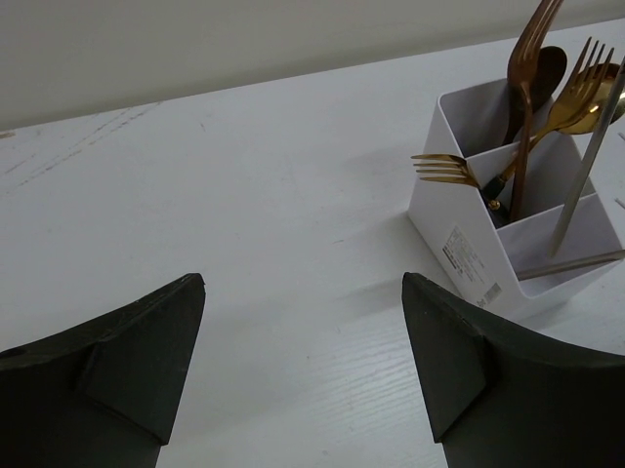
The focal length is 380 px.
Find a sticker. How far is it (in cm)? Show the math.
Location: (459, 251)
Opposite edges: (447, 238), (491, 302)
Span in the image = √((491 − 447)² + (302 − 238)²) = 78 px
Physical span ≈ 6.2 cm
Distance from the camera = focal length × physical span ÷ span in the image = 380 × 6.2 ÷ 78 = 30.2 cm
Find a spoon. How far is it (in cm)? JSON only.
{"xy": [552, 58], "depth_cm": 27.2}
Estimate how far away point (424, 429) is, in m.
0.276
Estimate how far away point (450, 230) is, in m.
0.314
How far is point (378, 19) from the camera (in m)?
0.506
